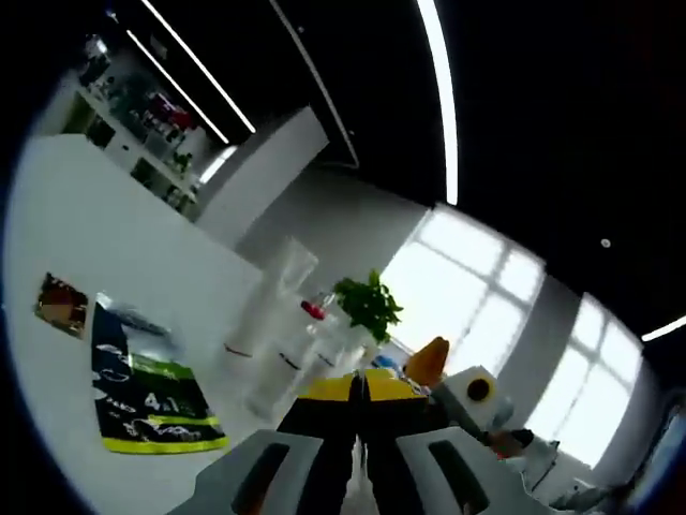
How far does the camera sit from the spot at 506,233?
about 2.49 metres
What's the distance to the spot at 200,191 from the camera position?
about 2.35 metres
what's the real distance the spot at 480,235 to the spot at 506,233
about 0.39 metres
